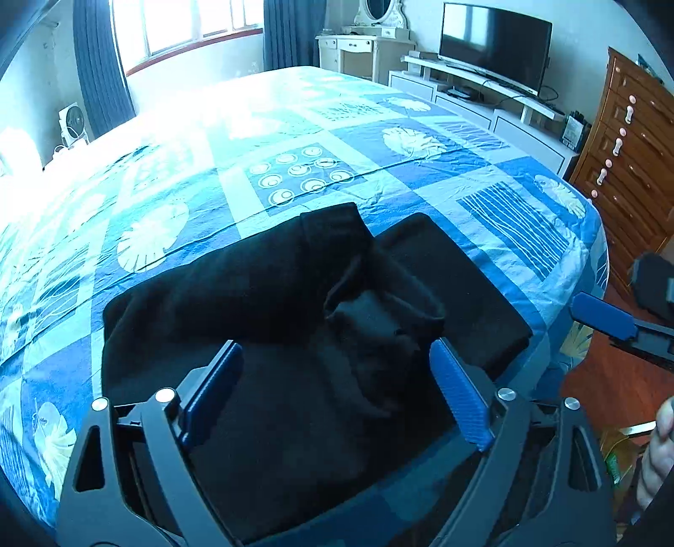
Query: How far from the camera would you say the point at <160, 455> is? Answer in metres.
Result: 0.040m.
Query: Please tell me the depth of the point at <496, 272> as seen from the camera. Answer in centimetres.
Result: 24.1cm.
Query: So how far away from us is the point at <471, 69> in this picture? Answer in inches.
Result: 45.8in.
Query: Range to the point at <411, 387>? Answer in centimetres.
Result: 13.6cm.
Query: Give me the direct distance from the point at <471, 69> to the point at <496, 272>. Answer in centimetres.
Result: 180.2cm.
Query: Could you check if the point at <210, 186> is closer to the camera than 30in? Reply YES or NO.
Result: YES.
